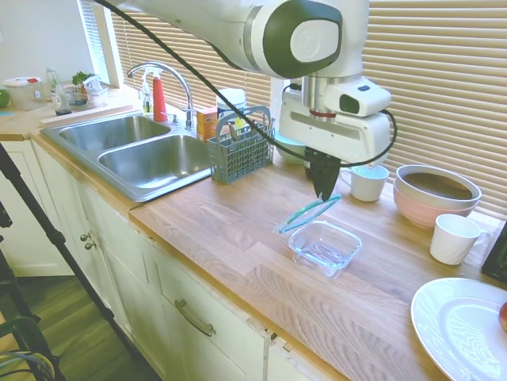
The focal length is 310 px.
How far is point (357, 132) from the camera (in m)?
0.442
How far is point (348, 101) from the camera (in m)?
0.415
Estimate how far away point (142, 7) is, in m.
0.340
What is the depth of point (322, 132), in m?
0.490
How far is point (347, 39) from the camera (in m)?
0.394
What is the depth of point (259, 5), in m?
0.363
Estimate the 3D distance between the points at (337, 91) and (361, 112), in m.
0.045
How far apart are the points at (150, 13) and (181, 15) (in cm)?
4.1
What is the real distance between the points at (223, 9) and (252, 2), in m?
0.051
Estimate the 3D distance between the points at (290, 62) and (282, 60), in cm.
0.9
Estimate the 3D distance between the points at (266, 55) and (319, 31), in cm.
6.6
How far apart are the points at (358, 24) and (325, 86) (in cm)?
8.2
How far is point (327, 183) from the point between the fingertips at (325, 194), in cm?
3.5
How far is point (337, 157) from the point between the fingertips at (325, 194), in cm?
8.8
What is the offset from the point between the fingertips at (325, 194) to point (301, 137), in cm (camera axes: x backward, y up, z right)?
3.2, 9.8, -4.8
